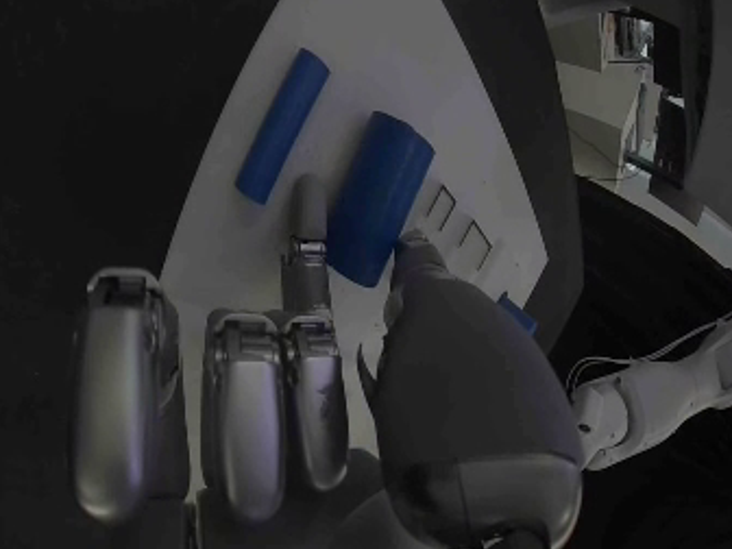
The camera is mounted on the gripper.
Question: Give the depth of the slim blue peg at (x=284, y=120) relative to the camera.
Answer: 0.100 m.

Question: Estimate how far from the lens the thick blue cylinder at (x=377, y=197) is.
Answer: 0.122 m.

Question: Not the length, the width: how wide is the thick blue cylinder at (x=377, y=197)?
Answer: 0.032 m.

